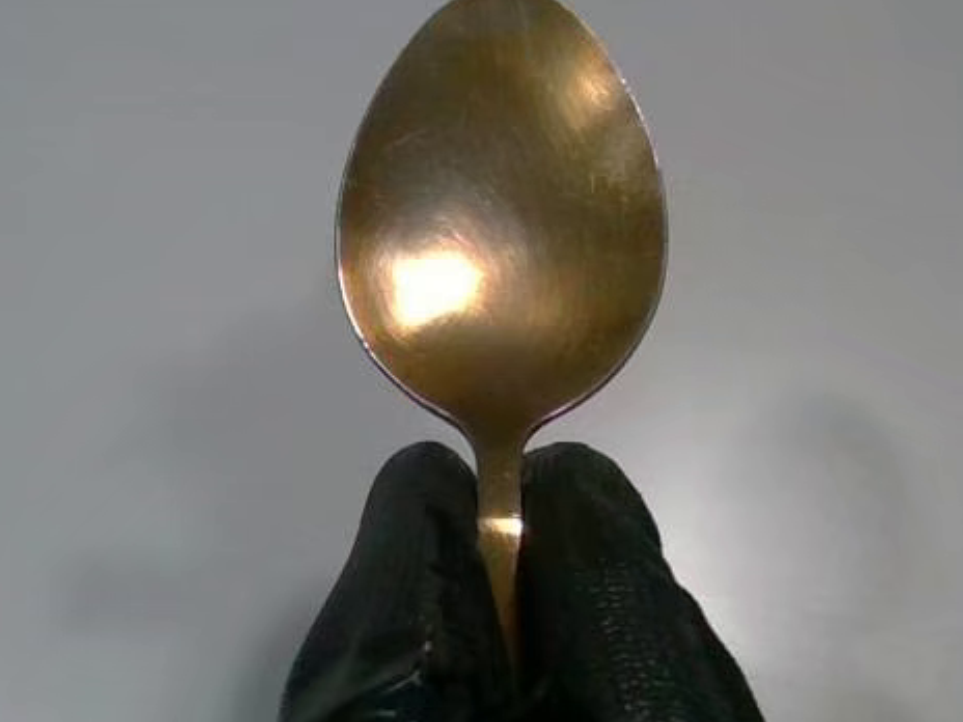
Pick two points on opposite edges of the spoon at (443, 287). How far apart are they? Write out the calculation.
Actual span ≈ 3.9 cm
Opposite edges: (337, 243), (623, 362)
Span in the image = sqrt((623 - 337)^2 + (362 - 243)^2) = 310 px
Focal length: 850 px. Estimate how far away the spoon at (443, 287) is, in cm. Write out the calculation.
Distance = focal length * actual span / span in the image = 850 * 3.9 / 310 = 10.7 cm
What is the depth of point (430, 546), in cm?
7.7
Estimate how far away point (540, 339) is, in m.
0.10
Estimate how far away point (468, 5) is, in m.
0.11
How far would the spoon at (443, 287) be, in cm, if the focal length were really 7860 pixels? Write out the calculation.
Distance = focal length * actual span / span in the image = 7860 * 3.9 / 310 = 98.9 cm
